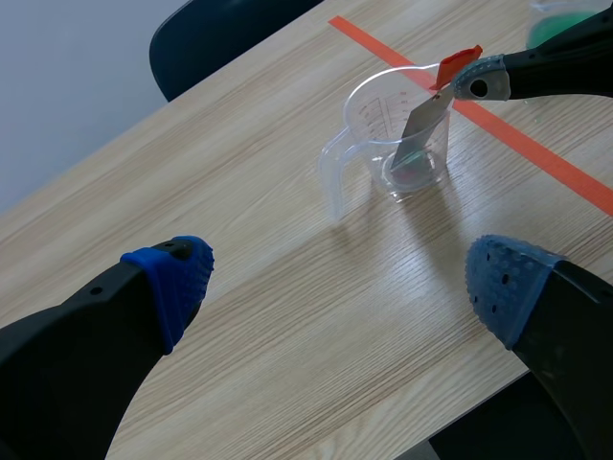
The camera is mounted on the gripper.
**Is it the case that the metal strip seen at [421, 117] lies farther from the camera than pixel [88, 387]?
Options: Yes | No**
Yes

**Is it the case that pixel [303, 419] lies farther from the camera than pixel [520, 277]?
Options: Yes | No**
Yes

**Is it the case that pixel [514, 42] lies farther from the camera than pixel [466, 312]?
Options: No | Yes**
Yes

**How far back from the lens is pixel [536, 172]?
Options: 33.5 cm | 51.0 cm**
33.5 cm

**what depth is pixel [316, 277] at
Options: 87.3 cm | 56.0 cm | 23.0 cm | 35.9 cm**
35.9 cm

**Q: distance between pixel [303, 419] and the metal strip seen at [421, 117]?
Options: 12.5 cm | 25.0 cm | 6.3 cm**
25.0 cm

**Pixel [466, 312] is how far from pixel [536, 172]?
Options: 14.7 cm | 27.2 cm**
14.7 cm

